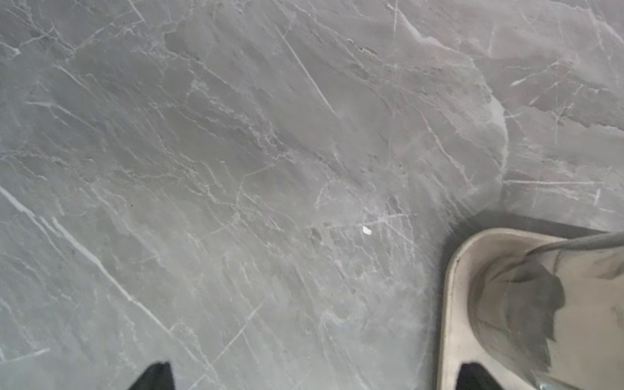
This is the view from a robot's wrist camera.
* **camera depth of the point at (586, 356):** 15.8 centimetres
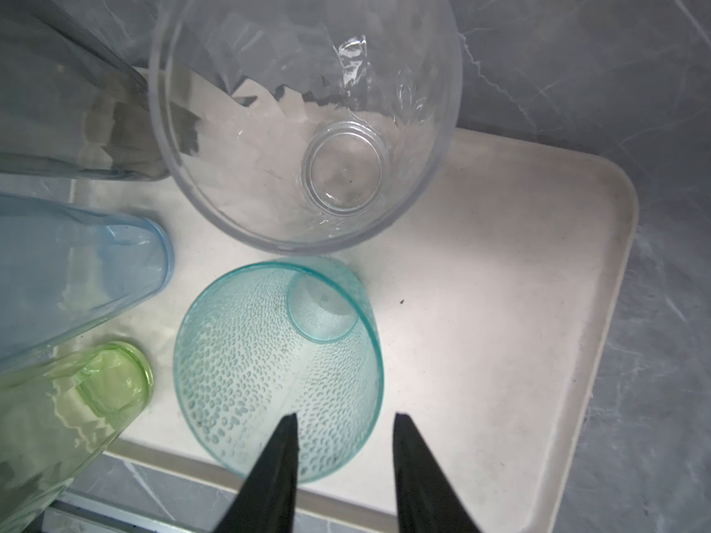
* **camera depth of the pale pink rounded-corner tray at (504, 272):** 21.9 centimetres
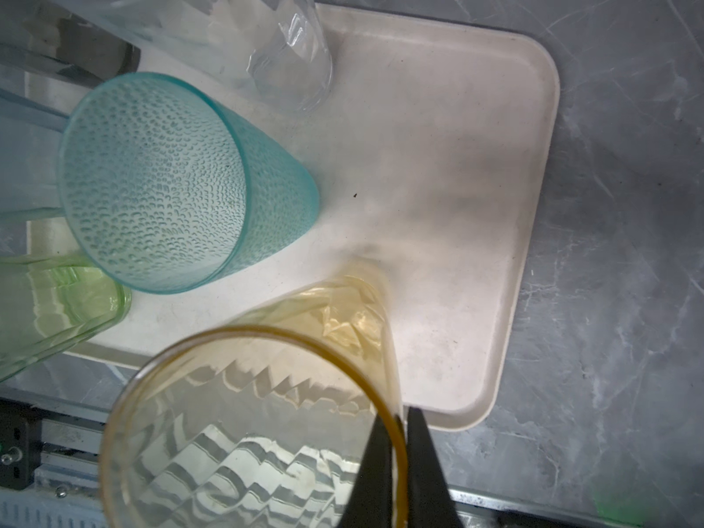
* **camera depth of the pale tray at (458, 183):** 20.6 centimetres
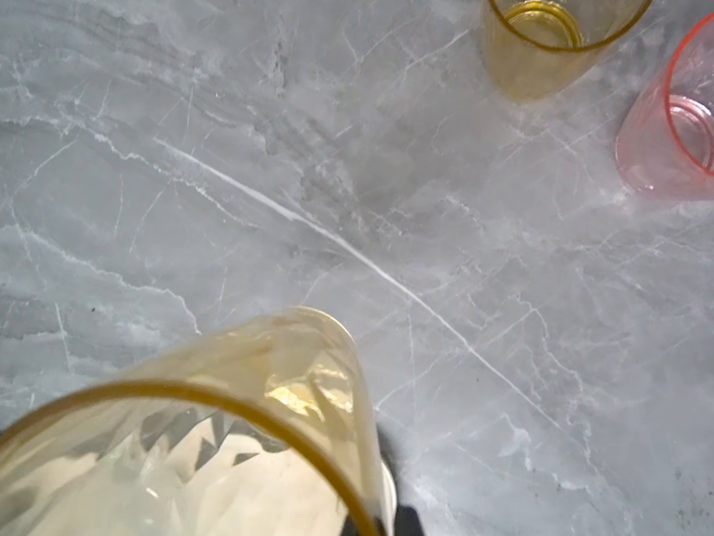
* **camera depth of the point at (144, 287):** 34.4 centimetres
